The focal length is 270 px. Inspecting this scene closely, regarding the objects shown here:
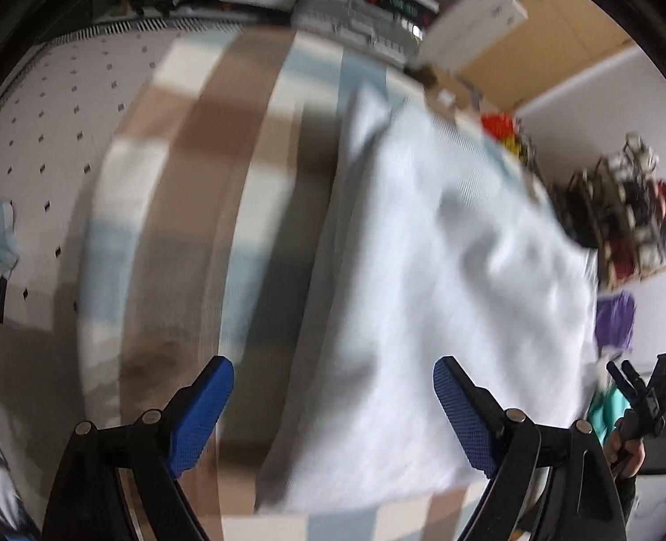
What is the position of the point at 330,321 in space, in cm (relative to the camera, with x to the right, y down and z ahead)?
(-0.1, 2.7, 14.3)

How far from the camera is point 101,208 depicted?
0.127 m

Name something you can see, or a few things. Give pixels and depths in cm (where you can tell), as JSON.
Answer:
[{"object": "white garment", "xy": [444, 272], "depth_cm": 18.6}, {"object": "checked cloth", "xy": [191, 184]}]

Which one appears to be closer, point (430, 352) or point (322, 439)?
point (322, 439)

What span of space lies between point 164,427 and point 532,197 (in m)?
0.500

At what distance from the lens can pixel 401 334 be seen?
157 mm

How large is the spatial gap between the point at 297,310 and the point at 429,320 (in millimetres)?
87

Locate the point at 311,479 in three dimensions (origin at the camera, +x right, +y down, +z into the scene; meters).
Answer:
(-0.011, 0.110, 0.112)

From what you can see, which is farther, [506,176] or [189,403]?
[506,176]

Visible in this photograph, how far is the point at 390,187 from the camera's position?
0.531 feet

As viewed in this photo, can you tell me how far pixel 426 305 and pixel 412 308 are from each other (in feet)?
0.043

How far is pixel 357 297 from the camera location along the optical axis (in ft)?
0.467

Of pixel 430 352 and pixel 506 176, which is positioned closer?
pixel 430 352

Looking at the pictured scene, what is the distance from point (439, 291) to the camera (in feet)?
0.587

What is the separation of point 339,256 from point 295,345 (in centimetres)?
6.4

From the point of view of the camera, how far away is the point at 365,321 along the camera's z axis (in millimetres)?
141

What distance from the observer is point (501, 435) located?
0.059m

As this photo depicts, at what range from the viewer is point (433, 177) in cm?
19.3
